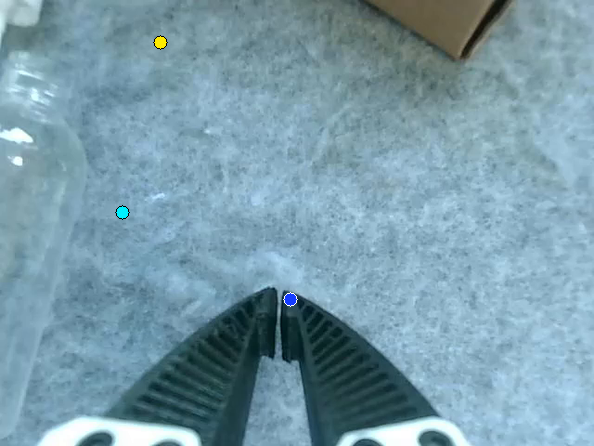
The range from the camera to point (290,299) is 12.9 centimetres.
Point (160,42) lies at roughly 15.4 centimetres from the camera.
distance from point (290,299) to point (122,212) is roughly 6.7 centimetres
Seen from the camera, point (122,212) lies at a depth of 14.5 centimetres.
